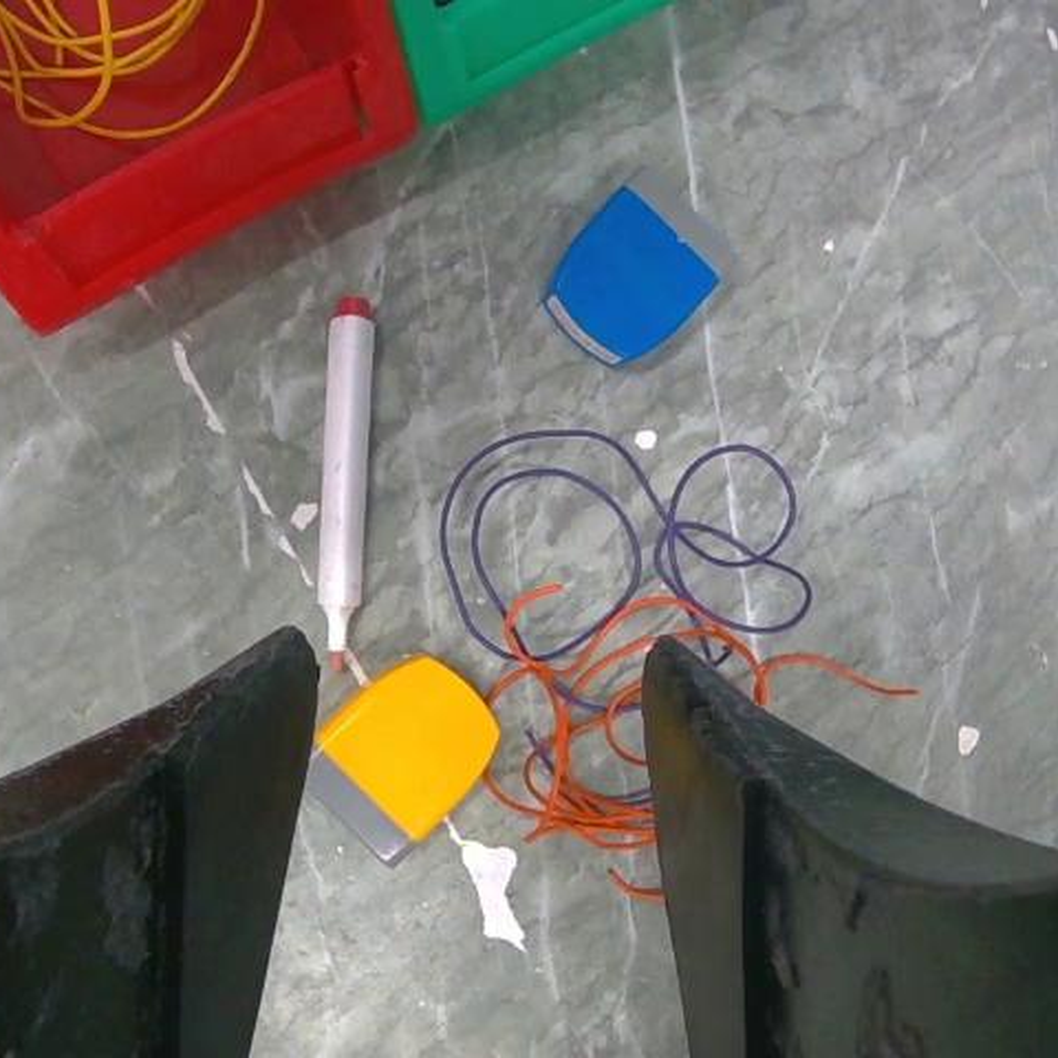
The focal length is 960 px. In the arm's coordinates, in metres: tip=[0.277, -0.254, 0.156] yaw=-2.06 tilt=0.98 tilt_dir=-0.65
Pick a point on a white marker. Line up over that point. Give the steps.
White marker: at (351, 325)
Going straight down, the gripper lands at: (383, 623)
Offset right in the picture: about -0.013 m
Offset up in the picture: about 0.088 m
Picture right, in the arm's axes = (cos(yaw), sin(yaw)) = (cos(-2.06), sin(-2.06)) = (-0.470, -0.883)
Picture up, in the arm's axes = (-sin(yaw), cos(yaw)) = (0.883, -0.470)
Move = offset right * picture right + offset up * picture up = -0.013 * (-0.470, -0.883) + 0.088 * (0.883, -0.470) = (0.084, -0.030) m
New position = tip + move = (0.277, -0.254) + (0.084, -0.030) = (0.361, -0.284) m
Distance to move = sqrt(0.084^2 + (-0.030)^2) = 0.089 m
Lined up to begin with (within 0.02 m)? 0.089 >= 0.02, so no
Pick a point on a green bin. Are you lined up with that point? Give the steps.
Green bin: at (474, 42)
Going straight down, the gripper lands at: (383, 623)
Offset right in the picture: about 0.017 m
Offset up in the picture: about 0.160 m
Picture right, in the arm's axes = (cos(yaw), sin(yaw)) = (cos(-2.06), sin(-2.06)) = (-0.470, -0.883)
Picture up, in the arm's axes = (-sin(yaw), cos(yaw)) = (0.883, -0.470)
Move = offset right * picture right + offset up * picture up = 0.017 * (-0.470, -0.883) + 0.160 * (0.883, -0.470) = (0.133, -0.090) m
New position = tip + move = (0.277, -0.254) + (0.133, -0.090) = (0.410, -0.344) m
Distance to move = sqrt(0.133^2 + (-0.090)^2) = 0.161 m
Lined up (within 0.02 m)? 0.161 >= 0.02, so no
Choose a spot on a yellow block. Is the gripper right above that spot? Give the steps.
Yellow block: at (411, 739)
Going straight down, the gripper lands at: (383, 623)
Offset right in the picture: about 0.007 m
Offset up in the picture: about -0.032 m
Picture right, in the arm's axes = (cos(yaw), sin(yaw)) = (cos(-2.06), sin(-2.06)) = (-0.470, -0.883)
Picture up, in the arm's axes = (-sin(yaw), cos(yaw)) = (0.883, -0.470)
Move = offset right * picture right + offset up * picture up = 0.007 * (-0.470, -0.883) + (-0.032) * (0.883, -0.470) = (-0.032, 0.009) m
New position = tip + move = (0.277, -0.254) + (-0.032, 0.009) = (0.245, -0.245) m
Distance to move = sqrt((-0.032)^2 + 0.009^2) = 0.033 m
Lined up (within 0.02 m)? 0.033 >= 0.02, so no
